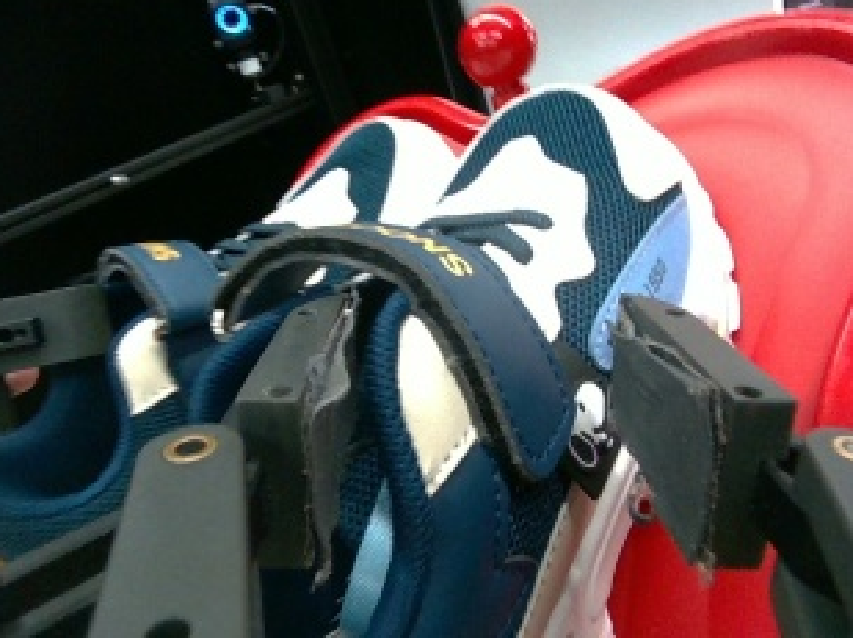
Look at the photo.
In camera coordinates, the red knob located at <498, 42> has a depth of 9.4 in.
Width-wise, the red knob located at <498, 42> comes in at 1.2 in.
